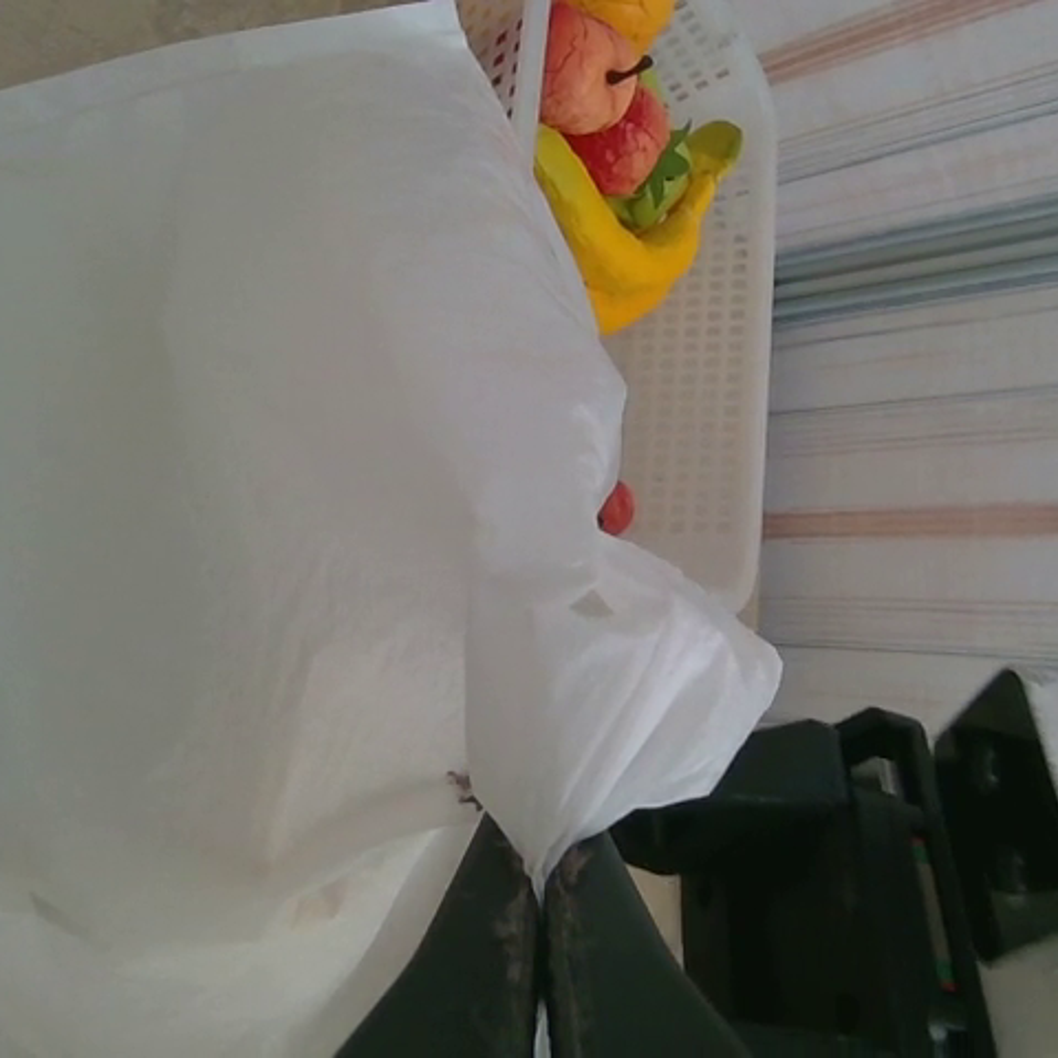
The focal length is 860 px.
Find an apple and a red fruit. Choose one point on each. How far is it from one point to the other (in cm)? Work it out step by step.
Apple: pixel (589, 60), depth ≈ 35.4 cm
Red fruit: pixel (618, 155), depth ≈ 41.7 cm
Difference across the image ≈ 2.3 cm
Depth difference = 41.7 − 35.4 = 6.3 cm
Straight-line distance = √(difference across the image² + depth difference²) = √(2.3² + 6.3²) = 6.7 cm
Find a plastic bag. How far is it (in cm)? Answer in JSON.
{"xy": [228, 395], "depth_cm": 25.4}
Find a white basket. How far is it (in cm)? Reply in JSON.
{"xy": [693, 362], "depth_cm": 54.7}
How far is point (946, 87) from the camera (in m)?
0.618
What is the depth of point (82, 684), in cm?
23.5
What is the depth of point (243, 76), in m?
0.264
